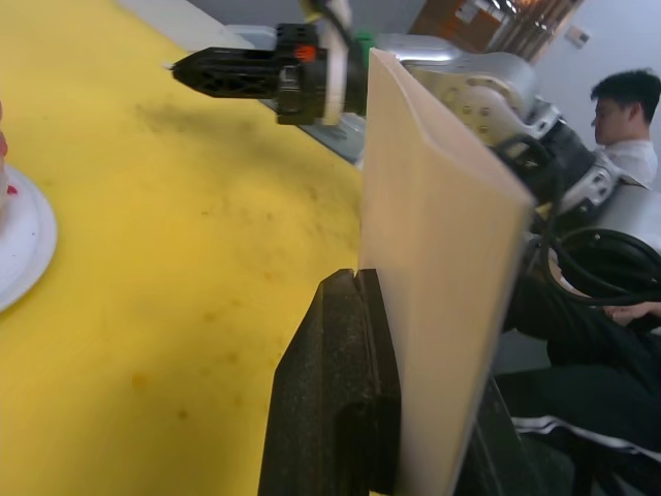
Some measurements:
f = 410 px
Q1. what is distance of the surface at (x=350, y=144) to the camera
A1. 439 mm

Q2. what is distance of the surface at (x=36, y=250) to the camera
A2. 172 mm

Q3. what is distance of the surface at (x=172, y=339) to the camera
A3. 184 mm

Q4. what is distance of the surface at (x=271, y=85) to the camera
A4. 275 mm

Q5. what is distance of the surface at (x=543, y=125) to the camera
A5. 256 mm

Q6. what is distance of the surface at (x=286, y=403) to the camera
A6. 60 mm

